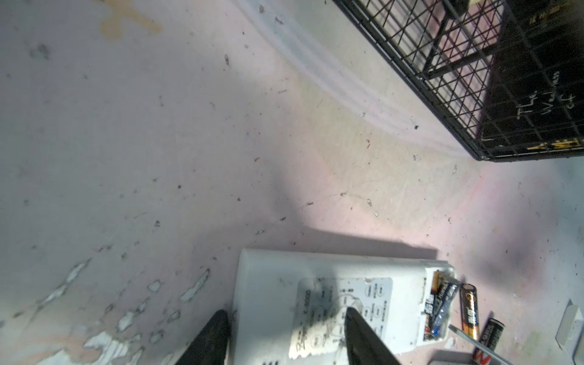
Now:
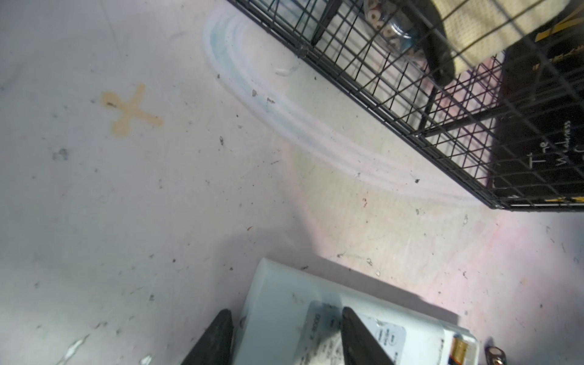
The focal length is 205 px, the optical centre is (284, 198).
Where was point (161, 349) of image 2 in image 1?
[169, 274]
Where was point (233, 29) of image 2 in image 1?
out of view
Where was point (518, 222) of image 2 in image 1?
[497, 175]
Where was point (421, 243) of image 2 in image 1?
[415, 188]
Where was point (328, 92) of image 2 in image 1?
[337, 20]
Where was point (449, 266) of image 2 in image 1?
[437, 211]
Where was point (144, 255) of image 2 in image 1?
[147, 177]
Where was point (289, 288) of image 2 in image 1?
moved
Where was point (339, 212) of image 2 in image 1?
[344, 151]
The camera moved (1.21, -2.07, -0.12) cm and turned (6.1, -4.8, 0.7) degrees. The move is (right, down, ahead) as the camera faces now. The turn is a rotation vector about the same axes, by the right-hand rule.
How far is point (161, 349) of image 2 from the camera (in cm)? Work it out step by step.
Same point in image 1: (169, 274)
Lens distortion: small, but non-square pixels can throw off triangulation
Estimated depth ≈ 8.8 cm
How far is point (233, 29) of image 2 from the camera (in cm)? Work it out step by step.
Same point in image 1: out of view, so can't triangulate
Estimated depth ≈ 10.2 cm
